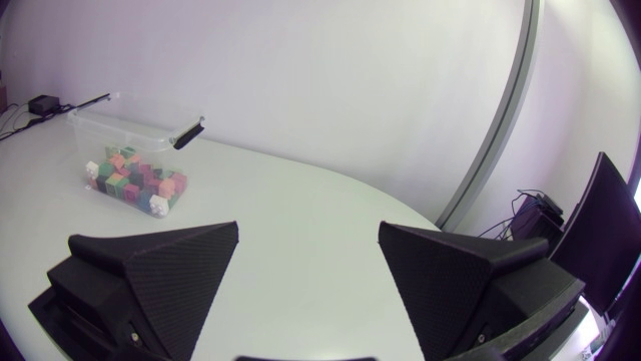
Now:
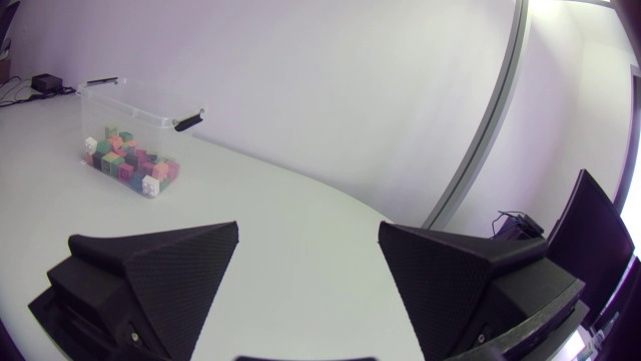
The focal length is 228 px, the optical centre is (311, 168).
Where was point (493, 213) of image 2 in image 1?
[512, 192]
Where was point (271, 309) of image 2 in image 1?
[292, 325]
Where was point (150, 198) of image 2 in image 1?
[160, 217]
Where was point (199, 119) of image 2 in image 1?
[200, 129]
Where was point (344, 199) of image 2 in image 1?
[360, 191]
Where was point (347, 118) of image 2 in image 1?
[358, 106]
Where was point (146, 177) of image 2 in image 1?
[153, 197]
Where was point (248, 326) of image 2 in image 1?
[271, 345]
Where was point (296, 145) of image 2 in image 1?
[308, 138]
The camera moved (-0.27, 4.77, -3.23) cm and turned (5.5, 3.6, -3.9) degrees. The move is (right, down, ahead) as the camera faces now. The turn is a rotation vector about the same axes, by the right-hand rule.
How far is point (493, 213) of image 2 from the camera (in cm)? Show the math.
Match in image 1: (512, 192)
Lens distortion: too large to triangulate
Depth ≈ 98.0 cm
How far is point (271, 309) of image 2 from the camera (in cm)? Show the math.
Match in image 1: (292, 325)
Lens distortion: too large to triangulate
Depth ≈ 28.9 cm
